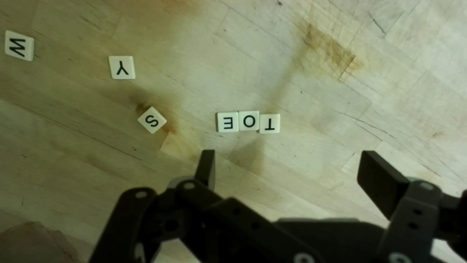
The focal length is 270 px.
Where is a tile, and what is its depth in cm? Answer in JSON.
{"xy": [151, 119], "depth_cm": 23.7}
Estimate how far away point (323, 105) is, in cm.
24.1
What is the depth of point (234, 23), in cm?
21.2
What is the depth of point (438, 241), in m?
0.31
